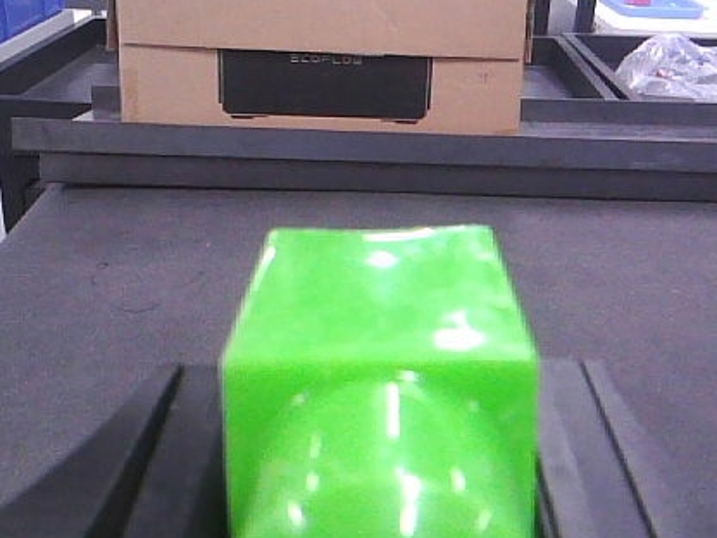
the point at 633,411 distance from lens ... 25.6 inches
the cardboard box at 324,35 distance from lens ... 36.2 inches
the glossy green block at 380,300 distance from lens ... 3.7 inches
